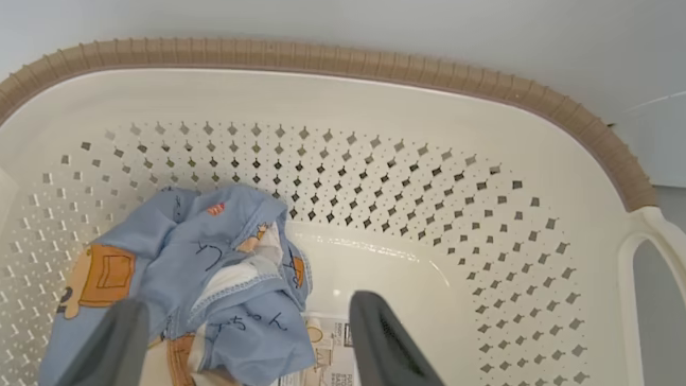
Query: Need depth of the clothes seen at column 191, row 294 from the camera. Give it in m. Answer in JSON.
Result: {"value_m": 0.243}
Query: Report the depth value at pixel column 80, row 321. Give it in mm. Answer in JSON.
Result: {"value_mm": 211}
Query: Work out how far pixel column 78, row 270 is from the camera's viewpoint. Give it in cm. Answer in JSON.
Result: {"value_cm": 22.6}
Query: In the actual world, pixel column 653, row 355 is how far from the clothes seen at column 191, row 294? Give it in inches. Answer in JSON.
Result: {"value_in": 11.2}
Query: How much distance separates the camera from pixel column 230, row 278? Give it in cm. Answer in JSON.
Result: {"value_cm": 25.3}
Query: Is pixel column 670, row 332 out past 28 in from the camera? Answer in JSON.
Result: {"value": false}
